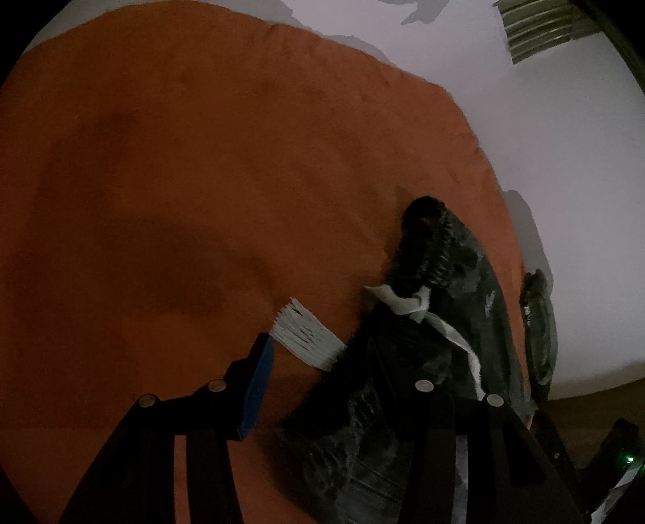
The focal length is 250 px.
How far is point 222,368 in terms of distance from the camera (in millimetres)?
159

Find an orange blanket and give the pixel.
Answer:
(202, 182)

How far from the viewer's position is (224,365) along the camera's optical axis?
6.32 inches

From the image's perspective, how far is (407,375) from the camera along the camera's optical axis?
9.4 cm

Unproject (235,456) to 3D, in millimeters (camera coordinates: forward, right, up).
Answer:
(137, -62, -133)

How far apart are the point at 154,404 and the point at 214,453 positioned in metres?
0.037

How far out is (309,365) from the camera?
0.191 meters

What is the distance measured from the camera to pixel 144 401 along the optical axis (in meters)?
0.071

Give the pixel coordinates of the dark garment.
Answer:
(540,323)

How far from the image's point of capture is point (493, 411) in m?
0.065

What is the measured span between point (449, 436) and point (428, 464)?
0.57 inches

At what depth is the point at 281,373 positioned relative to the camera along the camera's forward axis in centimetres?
17.6

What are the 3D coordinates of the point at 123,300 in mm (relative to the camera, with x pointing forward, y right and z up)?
(131, -136, -18)

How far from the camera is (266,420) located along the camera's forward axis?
15.9 cm

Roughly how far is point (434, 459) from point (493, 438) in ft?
0.083

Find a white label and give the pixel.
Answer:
[306,335]
